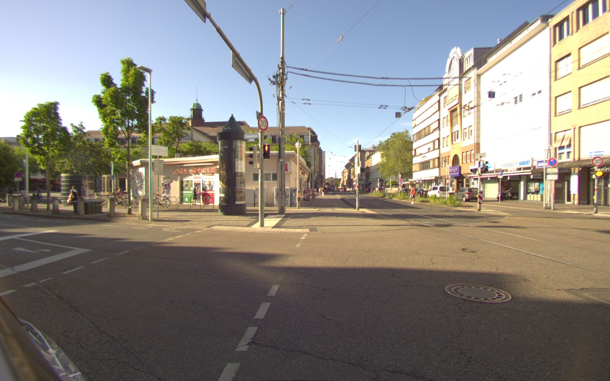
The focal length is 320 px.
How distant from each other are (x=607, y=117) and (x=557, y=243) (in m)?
23.6

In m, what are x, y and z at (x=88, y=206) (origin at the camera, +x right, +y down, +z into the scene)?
(-12.54, 1.00, 18.80)

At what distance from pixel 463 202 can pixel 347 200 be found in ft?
38.4

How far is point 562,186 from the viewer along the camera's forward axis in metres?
28.6

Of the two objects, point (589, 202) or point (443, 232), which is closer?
point (443, 232)

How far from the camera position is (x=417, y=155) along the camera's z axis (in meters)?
68.4

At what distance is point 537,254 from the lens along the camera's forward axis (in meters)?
6.44

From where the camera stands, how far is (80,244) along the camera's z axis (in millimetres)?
8259

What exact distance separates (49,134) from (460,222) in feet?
82.2

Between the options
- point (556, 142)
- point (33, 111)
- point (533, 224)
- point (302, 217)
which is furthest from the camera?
point (556, 142)

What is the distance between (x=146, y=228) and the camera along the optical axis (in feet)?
38.8

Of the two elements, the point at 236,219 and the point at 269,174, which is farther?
the point at 269,174

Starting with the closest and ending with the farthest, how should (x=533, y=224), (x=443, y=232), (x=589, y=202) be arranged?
1. (x=443, y=232)
2. (x=533, y=224)
3. (x=589, y=202)

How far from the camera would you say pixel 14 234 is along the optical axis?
33.3 ft

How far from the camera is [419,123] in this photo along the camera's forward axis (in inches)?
2619

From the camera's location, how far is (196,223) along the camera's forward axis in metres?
13.8

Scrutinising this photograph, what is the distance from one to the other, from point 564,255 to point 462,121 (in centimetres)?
4542

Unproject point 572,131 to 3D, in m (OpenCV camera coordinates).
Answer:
(22.58, -4.64, 26.31)

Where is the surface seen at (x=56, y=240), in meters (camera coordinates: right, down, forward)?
(-6.93, 1.41, 9.01)

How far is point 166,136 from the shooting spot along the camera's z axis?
127 ft

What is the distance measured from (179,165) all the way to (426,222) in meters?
22.7

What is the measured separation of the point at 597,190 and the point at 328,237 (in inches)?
1135

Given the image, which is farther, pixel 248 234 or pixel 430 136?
pixel 430 136
